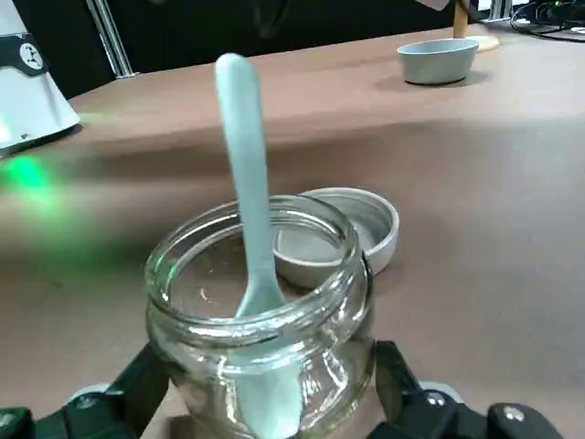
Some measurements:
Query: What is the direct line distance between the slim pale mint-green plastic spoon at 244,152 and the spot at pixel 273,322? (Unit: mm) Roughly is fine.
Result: ~52 millimetres
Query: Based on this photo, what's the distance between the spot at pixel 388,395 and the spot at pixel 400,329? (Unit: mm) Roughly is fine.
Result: ~54 millimetres
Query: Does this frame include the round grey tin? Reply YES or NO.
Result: YES
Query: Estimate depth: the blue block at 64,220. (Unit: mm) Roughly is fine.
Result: Not visible
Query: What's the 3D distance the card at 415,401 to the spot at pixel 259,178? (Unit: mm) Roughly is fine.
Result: Not found
